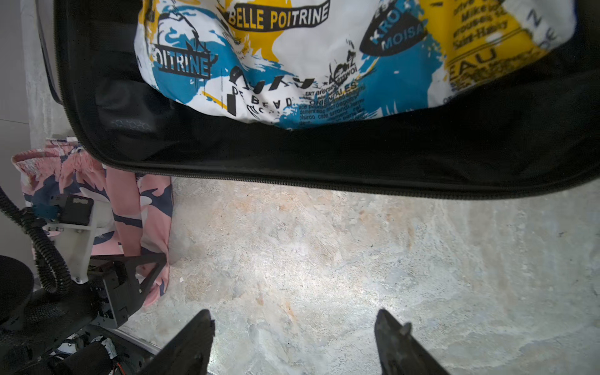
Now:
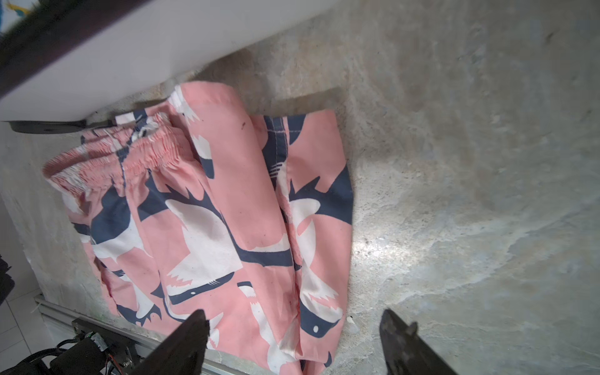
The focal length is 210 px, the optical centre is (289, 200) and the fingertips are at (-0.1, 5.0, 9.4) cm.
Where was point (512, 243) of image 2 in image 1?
[522, 345]
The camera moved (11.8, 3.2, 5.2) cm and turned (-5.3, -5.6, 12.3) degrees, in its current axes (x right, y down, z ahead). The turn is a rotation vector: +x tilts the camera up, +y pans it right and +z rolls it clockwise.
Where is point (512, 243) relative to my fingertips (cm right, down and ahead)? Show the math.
Match in image 1: (522, 345)
Lens distortion: small
Corrected for the turn = (522, 345) rotated by (5.3, 5.6, -12.3) degrees = (586, 277)
Parallax in x = 586 - 512 = 74 px
Pixels from centre = 586 - 289 = 297 px
Depth = (focal length * move right - pixels from centre * move ahead) / parallax = (210 * 11.8 - 297 * 5.2) / 74 = (2478 - 1544.4) / 74 = 933.6 / 74 = 12.6 cm
Right of the camera ~ 13.4 cm
Down from the camera ~ 2.4 cm
From the fingertips = (right, down, depth) - fingertips = (13.4, 2.4, 12.6) - (-0.1, 5.0, 9.4) = (13.5, -2.6, 3.2) cm
Between the fingers? no
